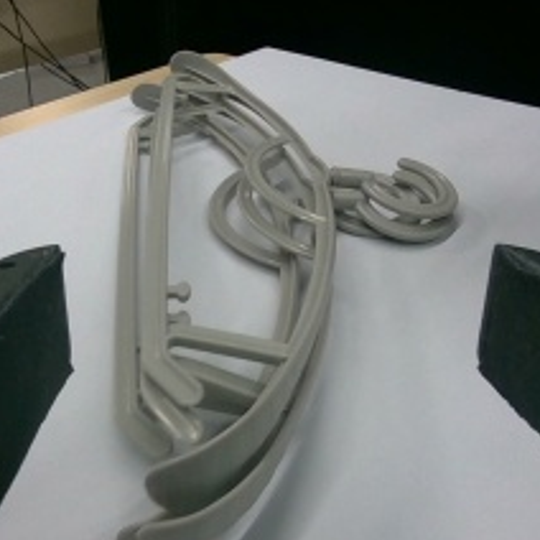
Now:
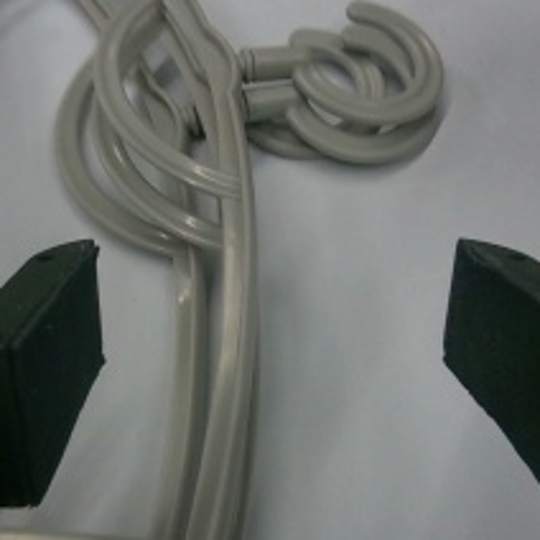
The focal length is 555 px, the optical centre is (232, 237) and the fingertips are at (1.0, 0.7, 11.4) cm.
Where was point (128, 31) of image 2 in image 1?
[262, 155]
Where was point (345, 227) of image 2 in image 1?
[391, 272]
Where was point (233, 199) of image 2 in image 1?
[322, 228]
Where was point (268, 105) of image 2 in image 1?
[345, 200]
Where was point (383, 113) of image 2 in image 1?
[418, 210]
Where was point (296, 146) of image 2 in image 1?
[361, 227]
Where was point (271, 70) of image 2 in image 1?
[348, 181]
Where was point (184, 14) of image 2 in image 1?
[297, 150]
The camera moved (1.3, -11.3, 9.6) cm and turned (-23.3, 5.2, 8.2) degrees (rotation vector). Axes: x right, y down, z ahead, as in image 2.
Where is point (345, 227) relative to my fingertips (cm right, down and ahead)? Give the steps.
In image 1: (391, 272)
Lens distortion: small
With the camera's turn undone = (391, 272) rotated by (23.3, -5.2, -8.2) degrees = (333, 20)
Disparity in y = 20 - 227 = -207 px
Pixels from centre = 20 - 237 = -217 px
Depth = (focal length × move down - pixels from centre × move ahead) / disparity = (555 × (-11.3) - (-217) × 9.6) / (-207) = (-6271.5 - (-2083.2)) / (-207) = -4188.3 / (-207) = 20.2 cm
Right of the camera = (x - centre x) × depth / focal length = (345 - 232) × 20.2 / 555 = 4.1 cm
Down from the camera = (y - centre y) × depth / focal length = (227 - 237) × 20.2 / 555 = -0.4 cm
Offset = (right, down, depth) - fingertips = (4.1, -0.4, 20.2) - (1.0, 0.7, 11.4) = (3.1, -1.1, 8.8) cm
If I closed now, would that point be between the fingertips? no
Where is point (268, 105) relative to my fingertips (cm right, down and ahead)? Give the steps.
In image 1: (345, 200)
Lens distortion: small
With the camera's turn undone = (345, 200) rotated by (23.3, -5.2, -8.2) degrees = (279, -59)
Disparity in y = -59 - 105 = -164 px
Pixels from centre = -59 - 237 = -296 px
Depth = (focal length × move down - pixels from centre × move ahead) / disparity = (555 × (-11.3) - (-296) × 9.6) / (-164) = (-6271.5 - (-2841.6)) / (-164) = -3429.9 / (-164) = 20.9 cm
Right of the camera = (x - centre x) × depth / focal length = (268 - 232) × 20.9 / 555 = 1.4 cm
Down from the camera = (y - centre y) × depth / focal length = (105 - 237) × 20.9 / 555 = -5.0 cm
Offset = (right, down, depth) - fingertips = (1.4, -5.0, 20.9) - (1.0, 0.7, 11.4) = (0.4, -5.7, 9.5) cm
If I closed now, would that point be between the fingertips? no
